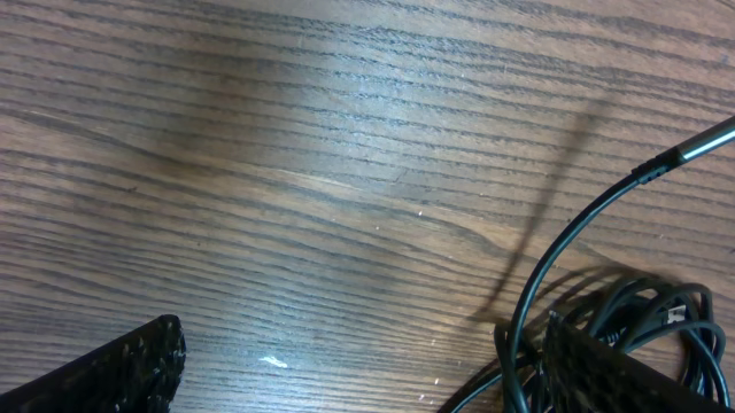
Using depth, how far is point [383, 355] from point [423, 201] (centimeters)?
around 7 cm
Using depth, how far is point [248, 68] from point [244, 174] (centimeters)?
around 4 cm
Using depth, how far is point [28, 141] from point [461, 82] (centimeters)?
around 16 cm
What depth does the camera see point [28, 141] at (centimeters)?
around 12 cm
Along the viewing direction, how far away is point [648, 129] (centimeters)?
around 18 cm
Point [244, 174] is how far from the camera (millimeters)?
around 141 mm
